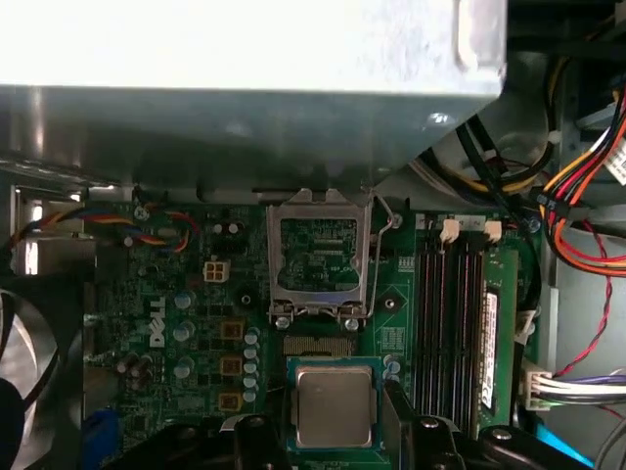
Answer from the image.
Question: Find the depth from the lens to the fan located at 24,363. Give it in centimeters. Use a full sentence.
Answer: The range from the camera to the fan located at 24,363 is 13.3 cm.

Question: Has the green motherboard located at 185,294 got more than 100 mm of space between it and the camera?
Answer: yes

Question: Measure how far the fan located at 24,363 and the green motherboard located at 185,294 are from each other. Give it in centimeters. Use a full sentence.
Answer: As the crow flies, the fan located at 24,363 to the green motherboard located at 185,294 is 7.7 cm.

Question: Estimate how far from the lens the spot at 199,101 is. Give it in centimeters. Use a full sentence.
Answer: From the viewpoint of this photo, the spot at 199,101 is 6.8 cm away.

